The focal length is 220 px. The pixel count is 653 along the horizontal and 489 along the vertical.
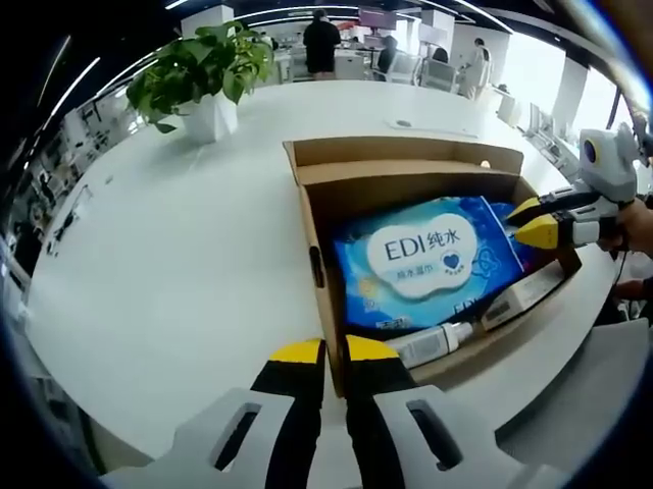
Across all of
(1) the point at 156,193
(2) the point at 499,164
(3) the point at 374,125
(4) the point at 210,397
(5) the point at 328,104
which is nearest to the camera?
(4) the point at 210,397

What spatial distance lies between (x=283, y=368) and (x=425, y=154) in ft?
1.221

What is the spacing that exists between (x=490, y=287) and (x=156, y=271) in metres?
0.390

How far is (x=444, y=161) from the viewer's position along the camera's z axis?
32.8 centimetres

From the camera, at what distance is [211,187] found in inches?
12.31

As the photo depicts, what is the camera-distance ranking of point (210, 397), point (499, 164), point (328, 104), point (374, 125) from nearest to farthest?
point (210, 397), point (499, 164), point (374, 125), point (328, 104)

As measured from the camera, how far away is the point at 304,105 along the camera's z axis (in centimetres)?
54.4

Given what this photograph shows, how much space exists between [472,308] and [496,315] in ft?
0.108

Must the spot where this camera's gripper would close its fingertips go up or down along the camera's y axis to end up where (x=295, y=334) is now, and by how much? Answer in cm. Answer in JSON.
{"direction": "down", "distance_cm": 3.4}

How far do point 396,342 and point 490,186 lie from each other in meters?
0.216

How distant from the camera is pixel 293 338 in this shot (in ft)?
0.595

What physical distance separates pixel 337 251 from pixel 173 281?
206 millimetres

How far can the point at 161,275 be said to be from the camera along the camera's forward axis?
214 mm

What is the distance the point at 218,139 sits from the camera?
16.77 inches

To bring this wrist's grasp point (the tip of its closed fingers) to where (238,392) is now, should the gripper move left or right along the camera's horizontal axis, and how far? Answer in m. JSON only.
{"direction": "left", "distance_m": 0.029}

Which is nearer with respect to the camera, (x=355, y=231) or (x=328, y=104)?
(x=355, y=231)

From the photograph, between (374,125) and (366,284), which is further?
(374,125)

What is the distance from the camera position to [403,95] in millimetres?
671

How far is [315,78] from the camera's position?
2.109 m

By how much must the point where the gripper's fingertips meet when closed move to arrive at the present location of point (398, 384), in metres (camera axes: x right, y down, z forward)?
(0.025, -0.001, -0.063)

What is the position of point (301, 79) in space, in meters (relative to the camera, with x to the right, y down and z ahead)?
(-0.445, -2.205, 2.279)

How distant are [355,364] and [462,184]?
21.4 cm

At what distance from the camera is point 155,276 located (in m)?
0.213

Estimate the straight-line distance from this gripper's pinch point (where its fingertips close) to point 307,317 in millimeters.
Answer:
77

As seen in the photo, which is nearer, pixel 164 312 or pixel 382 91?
pixel 164 312

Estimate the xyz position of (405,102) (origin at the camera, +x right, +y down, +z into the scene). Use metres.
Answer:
(0.247, -0.489, 0.604)

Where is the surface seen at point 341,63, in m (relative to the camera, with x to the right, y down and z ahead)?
(0.088, -2.306, 2.059)
